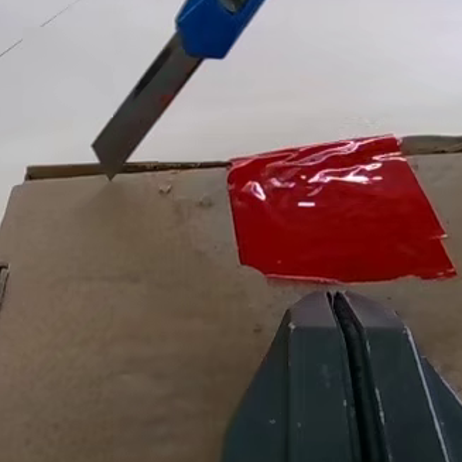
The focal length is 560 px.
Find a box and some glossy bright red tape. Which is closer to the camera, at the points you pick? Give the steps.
Box: at (122, 325), depth: about 10.9 cm
Glossy bright red tape: at (327, 212), depth: about 13.1 cm
Compare the depths: 10.9 < 13.1
Closer to the camera: box
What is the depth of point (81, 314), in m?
0.11
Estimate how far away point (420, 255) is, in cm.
12.2
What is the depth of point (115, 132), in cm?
13.9
